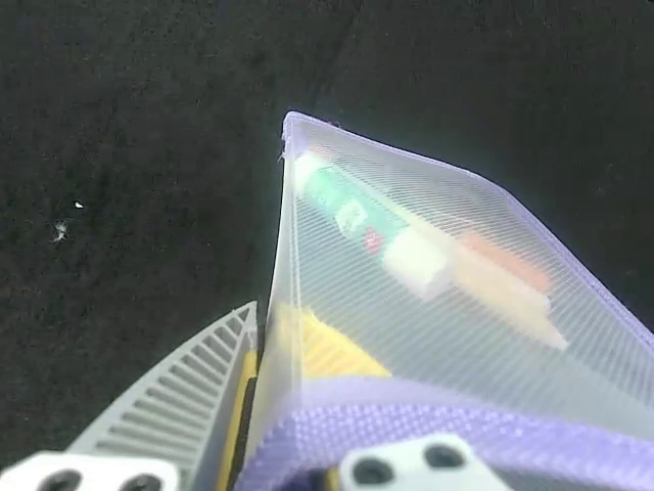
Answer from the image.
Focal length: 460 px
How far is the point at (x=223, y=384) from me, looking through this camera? 99mm
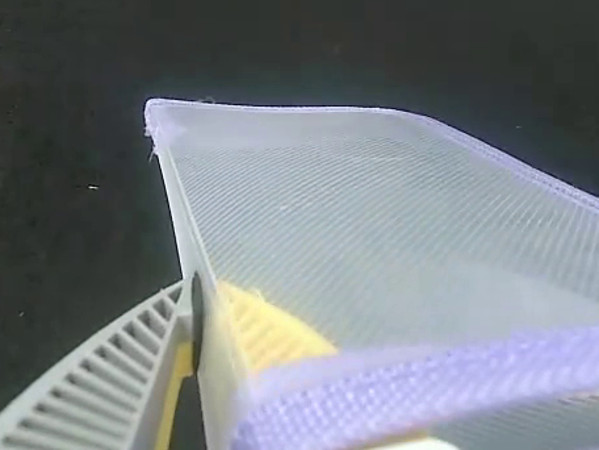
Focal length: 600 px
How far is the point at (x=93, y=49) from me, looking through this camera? 278mm
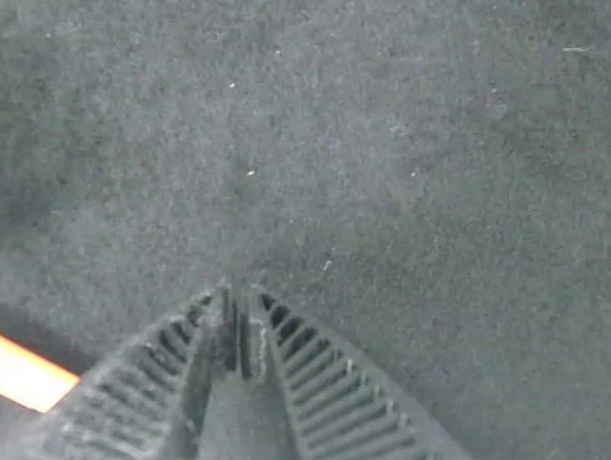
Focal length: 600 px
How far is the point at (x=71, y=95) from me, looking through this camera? 135mm
